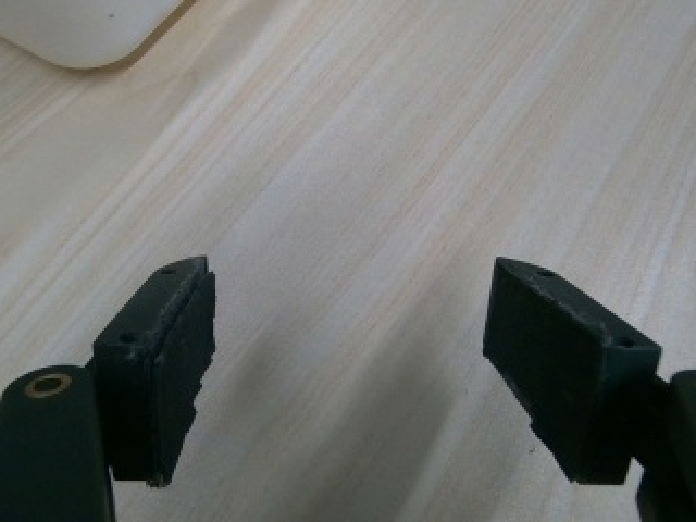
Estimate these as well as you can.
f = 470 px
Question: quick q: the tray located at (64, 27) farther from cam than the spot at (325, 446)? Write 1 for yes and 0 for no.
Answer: 1

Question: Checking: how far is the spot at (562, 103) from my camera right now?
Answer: Roughly 15.9 cm.

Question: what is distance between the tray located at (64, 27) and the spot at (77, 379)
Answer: Roughly 12.7 cm.

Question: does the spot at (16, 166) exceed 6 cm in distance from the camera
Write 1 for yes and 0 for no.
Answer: 1

